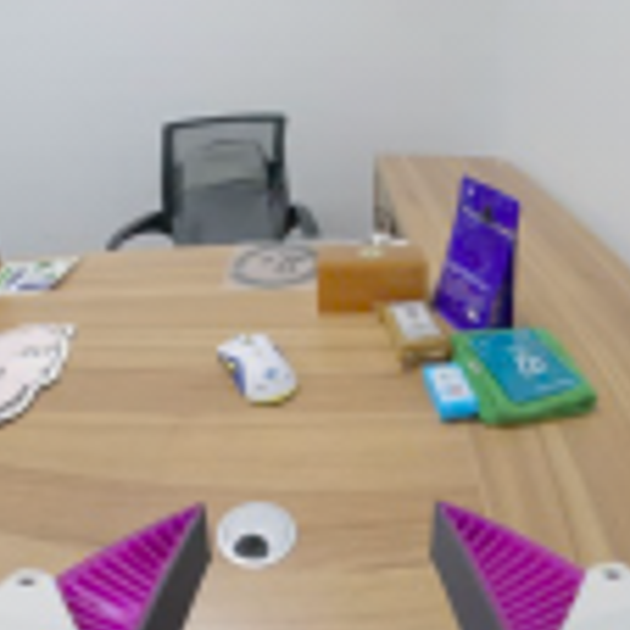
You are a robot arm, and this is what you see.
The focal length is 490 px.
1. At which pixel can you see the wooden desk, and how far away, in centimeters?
(19, 482), 42 cm
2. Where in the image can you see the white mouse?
(259, 370)
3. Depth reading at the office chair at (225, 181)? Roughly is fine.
143 cm.
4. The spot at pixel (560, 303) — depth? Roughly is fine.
70 cm.
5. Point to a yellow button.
Not in this picture.
